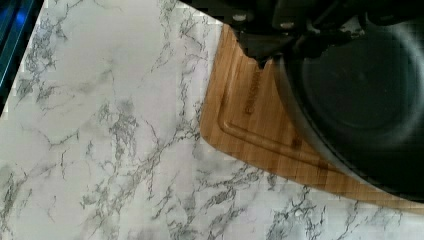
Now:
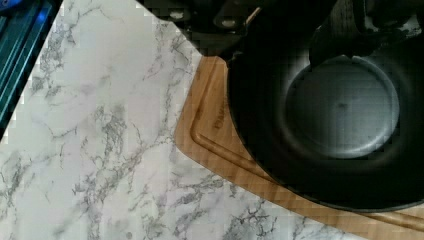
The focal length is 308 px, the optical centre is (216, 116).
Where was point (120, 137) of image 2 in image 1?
[132, 137]
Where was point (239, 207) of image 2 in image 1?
[281, 200]
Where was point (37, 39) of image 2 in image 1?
[19, 38]
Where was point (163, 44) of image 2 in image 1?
[170, 30]
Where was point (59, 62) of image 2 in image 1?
[49, 60]
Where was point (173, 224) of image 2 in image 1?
[206, 228]
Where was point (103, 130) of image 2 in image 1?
[111, 131]
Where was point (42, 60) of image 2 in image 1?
[28, 60]
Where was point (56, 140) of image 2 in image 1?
[55, 148]
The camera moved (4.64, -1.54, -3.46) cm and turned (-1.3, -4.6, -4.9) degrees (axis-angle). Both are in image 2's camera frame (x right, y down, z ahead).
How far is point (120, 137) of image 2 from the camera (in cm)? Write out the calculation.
Same point in image 1: (132, 137)
Lens distortion: small
With the camera's turn undone = (132, 137) rotated by (1.3, 4.6, 4.9) degrees = (157, 124)
Disparity in x = 157 - 120 = 37 px
Pixels from centre = 157 - 216 = -59 px
Depth = (focal length * move right - pixels from centre * move ahead) / disparity = (308 * 4.64 - (-59) * (-3.46)) / 37 = (1429.12 - 204.14) / 37 = 1224.98 / 37 = 33.1 cm
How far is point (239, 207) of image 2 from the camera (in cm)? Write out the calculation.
Same point in image 1: (281, 200)
Lens distortion: small
With the camera's turn undone = (281, 200) rotated by (1.3, 4.6, 4.9) degrees = (300, 200)
Disparity in x = 300 - 239 = 61 px
Pixels from centre = 300 - 216 = 84 px
Depth = (focal length * move right - pixels from centre * move ahead) / disparity = (308 * 4.64 - 84 * (-3.46)) / 61 = (1429.12 - (-290.64)) / 61 = 1719.76 / 61 = 28.2 cm
